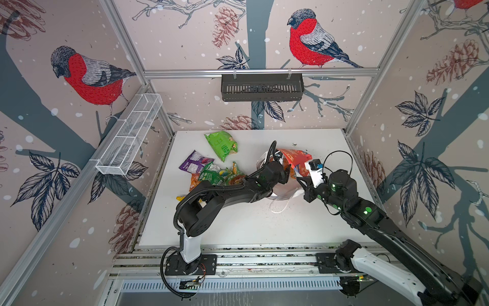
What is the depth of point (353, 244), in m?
0.67
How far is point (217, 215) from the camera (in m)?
0.51
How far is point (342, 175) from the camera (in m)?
0.55
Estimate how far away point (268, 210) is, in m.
0.89
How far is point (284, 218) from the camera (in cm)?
86.7
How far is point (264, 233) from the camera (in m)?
0.84
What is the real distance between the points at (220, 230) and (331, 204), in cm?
50.4
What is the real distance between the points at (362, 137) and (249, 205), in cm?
79.3
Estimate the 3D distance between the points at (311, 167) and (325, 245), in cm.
42.3
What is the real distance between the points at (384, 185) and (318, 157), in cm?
34.1
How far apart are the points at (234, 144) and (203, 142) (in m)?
0.19
